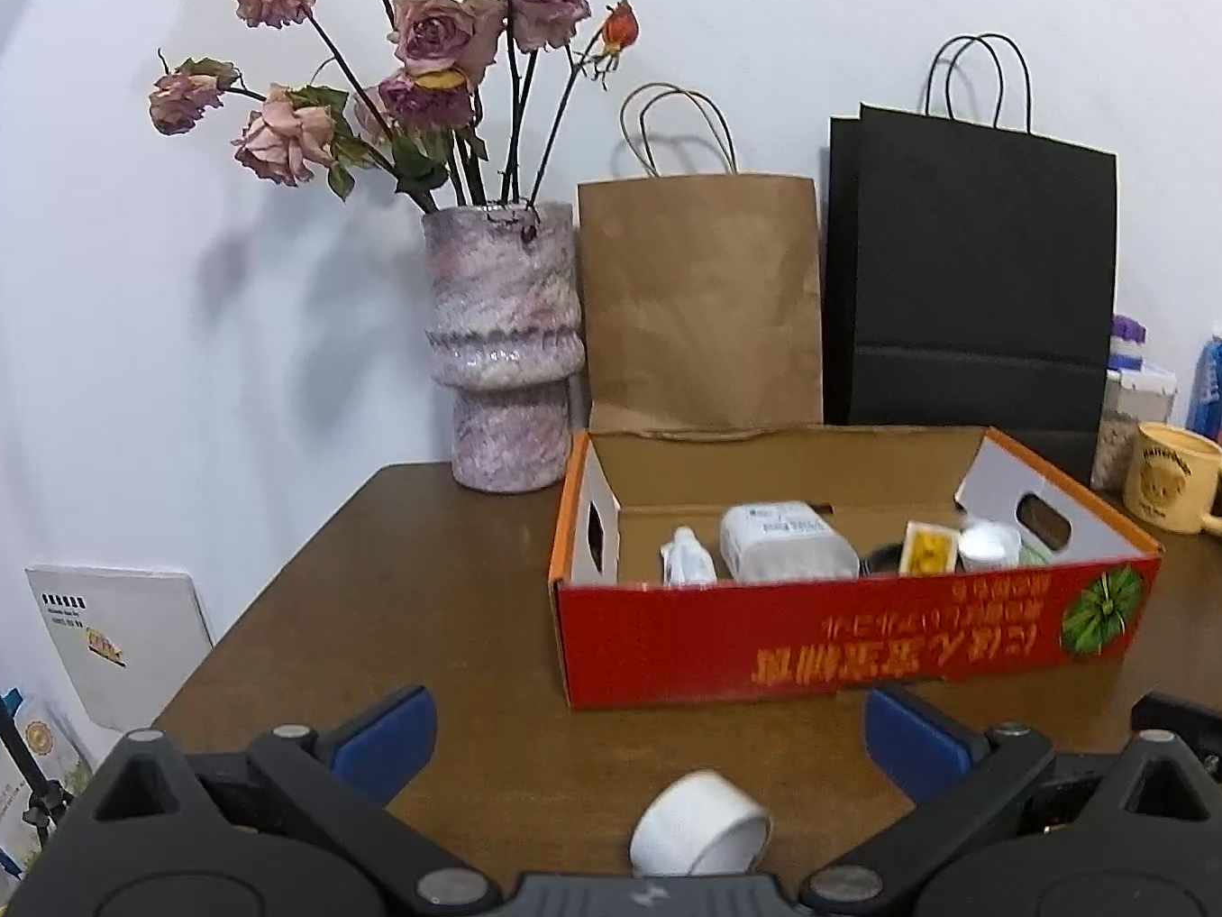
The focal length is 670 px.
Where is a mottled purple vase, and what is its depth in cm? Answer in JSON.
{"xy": [508, 347], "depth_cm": 50.4}
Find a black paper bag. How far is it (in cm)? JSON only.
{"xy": [973, 282], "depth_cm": 48.3}
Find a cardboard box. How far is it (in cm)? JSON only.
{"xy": [638, 640], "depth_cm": 29.4}
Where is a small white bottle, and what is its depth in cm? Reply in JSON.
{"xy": [688, 563], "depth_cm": 38.7}
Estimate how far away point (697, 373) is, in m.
0.563
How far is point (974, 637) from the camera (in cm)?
30.6
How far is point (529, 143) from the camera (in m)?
0.545
